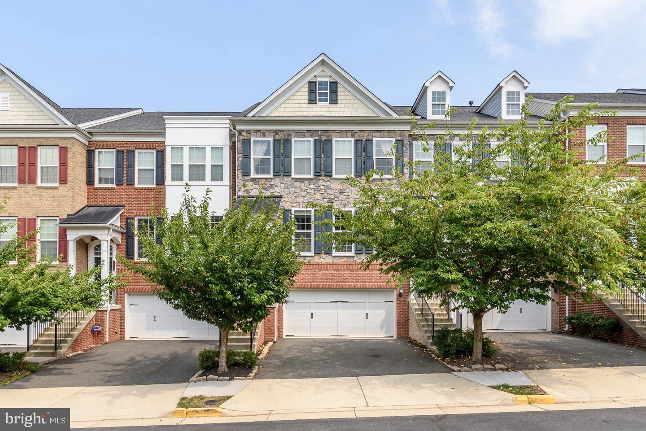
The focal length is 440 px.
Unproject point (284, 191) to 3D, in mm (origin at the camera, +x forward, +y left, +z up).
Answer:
(18859, 1674, 1045)

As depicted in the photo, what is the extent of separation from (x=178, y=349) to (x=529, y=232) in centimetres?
1304

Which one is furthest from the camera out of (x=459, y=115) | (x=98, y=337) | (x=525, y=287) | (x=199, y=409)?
(x=459, y=115)

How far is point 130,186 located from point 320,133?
8.85 metres

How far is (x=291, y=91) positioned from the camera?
19.0 metres

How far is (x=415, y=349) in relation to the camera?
52.0ft

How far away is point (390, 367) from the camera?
1316cm

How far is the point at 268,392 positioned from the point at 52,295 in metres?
6.82

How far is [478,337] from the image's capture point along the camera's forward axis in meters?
12.7

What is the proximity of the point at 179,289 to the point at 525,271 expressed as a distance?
9033 mm

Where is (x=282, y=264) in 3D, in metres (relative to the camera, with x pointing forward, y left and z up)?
(11.83, 1.10, -1.34)

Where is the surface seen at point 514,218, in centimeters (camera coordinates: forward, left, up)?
(1008, -442, -7)

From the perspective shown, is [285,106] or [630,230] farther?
[285,106]

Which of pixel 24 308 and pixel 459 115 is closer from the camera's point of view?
pixel 24 308

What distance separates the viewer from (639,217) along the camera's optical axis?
10.5 m

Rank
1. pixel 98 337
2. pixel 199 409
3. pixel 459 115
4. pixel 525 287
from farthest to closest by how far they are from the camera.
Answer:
pixel 459 115
pixel 98 337
pixel 525 287
pixel 199 409

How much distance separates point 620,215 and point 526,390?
15.2ft

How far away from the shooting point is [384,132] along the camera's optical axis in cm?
1903

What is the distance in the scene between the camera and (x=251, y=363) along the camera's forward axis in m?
12.6

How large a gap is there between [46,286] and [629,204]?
15601 mm

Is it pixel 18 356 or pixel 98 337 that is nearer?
pixel 18 356

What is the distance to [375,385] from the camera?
11.2m

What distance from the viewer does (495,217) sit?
34.4 ft
